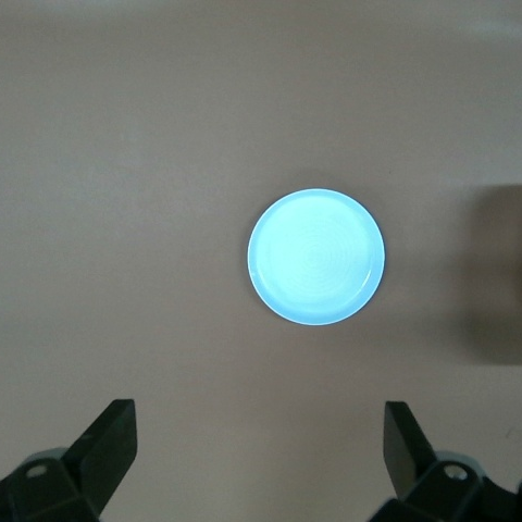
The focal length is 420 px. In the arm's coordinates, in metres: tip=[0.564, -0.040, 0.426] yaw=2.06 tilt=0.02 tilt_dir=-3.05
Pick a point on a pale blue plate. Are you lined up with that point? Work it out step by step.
Pale blue plate: pixel (315, 244)
Where the gripper would land: (276, 290)
Error right in the picture ≈ 0.055 m
Error up in the picture ≈ 0.063 m
Picture right, in the arm's axes = (cos(yaw), sin(yaw)) = (cos(2.06), sin(2.06)) = (-0.470, 0.883)
Picture up, in the arm's axes = (-sin(yaw), cos(yaw)) = (-0.883, -0.470)
Move = error right · picture right + error up · picture up = 0.055 · (-0.470, 0.883) + 0.063 · (-0.883, -0.470) = (-0.081, 0.019) m
Target = tip + move = (0.564, -0.040) + (-0.081, 0.019) = (0.483, -0.021) m
Distance to move = √((-0.081)² + 0.019²) = 0.083 m
Lined up (within 0.02 m)? 0.083 ≥ 0.02, so no
